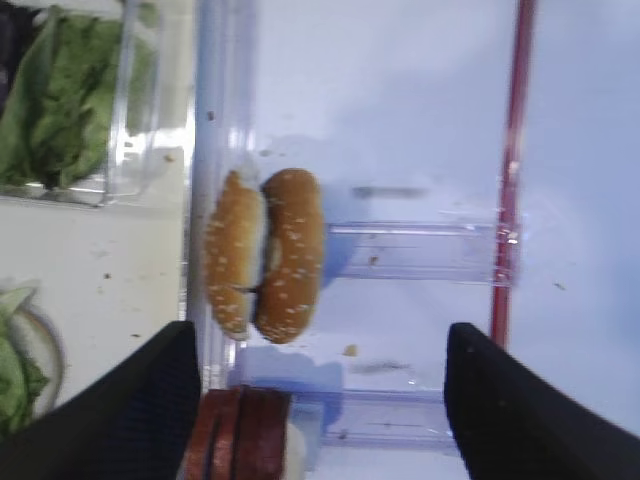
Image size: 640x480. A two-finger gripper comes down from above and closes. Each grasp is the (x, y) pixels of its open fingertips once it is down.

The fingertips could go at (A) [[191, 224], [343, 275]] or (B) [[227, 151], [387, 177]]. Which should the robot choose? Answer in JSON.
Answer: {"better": "A", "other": "slips"}

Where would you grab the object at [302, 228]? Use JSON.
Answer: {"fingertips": [[184, 251], [347, 261]]}

